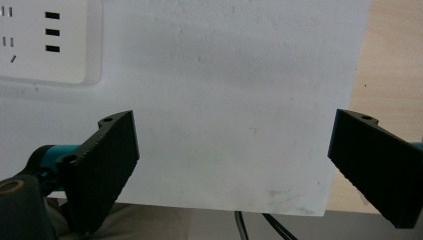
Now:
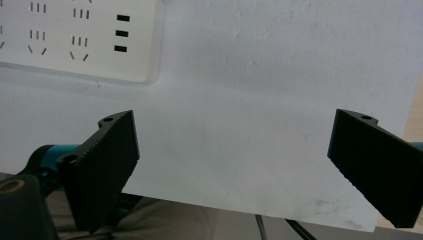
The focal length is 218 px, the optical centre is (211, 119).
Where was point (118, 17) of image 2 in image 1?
[46, 14]
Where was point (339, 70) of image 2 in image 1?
[283, 63]
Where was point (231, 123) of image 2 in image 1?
[181, 121]
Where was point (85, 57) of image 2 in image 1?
[13, 59]
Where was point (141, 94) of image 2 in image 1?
[84, 96]
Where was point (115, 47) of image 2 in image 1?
[46, 47]
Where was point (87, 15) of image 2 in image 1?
[10, 12]
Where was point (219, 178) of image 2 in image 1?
[173, 177]
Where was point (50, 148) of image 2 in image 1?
on the gripper
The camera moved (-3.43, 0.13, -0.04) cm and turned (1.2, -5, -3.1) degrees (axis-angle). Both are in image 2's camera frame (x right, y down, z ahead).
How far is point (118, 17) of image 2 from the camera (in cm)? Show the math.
Match in image 1: (46, 14)
Lens distortion: small
Without the rotation = (46, 14) rotated by (-1.2, 5, 3.1) degrees = (81, 18)
Shift in x = 81 − 118 = -37 px
Pixels from centre = 81 − 211 = -130 px
Depth = (focal length × move right − pixels from centre × move ahead) / shift = (218 × (-3.43) − (-130) × (-0.04)) / (-37) = (-747.74 − 5.2) / (-37) = -752.94 / (-37) = 20.3 cm
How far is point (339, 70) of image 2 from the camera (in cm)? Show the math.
Match in image 1: (283, 63)
Lens distortion: small
Without the rotation = (283, 63) rotated by (-1.2, 5, 3.1) degrees = (307, 71)
Shift in x = 307 − 339 = -32 px
Pixels from centre = 307 − 211 = 96 px
Depth = (focal length × move right − pixels from centre × move ahead) / shift = (218 × (-3.43) − 96 × (-0.04)) / (-32) = (-747.74 − (-3.84)) / (-32) = -743.9 / (-32) = 23.2 cm
